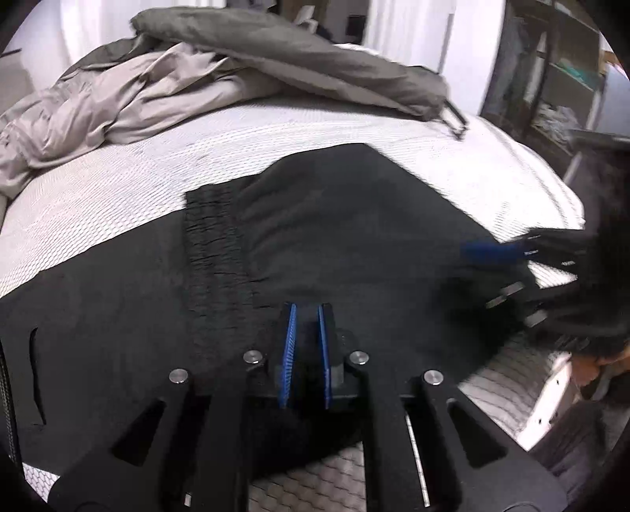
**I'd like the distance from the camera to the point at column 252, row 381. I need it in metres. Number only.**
0.072

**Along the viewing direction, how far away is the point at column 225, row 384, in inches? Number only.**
2.7

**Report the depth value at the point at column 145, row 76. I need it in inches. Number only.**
14.9

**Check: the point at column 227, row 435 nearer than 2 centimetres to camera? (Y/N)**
N

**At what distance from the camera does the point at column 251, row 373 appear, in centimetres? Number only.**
7.5

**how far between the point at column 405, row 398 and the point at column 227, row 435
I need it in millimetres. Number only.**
56

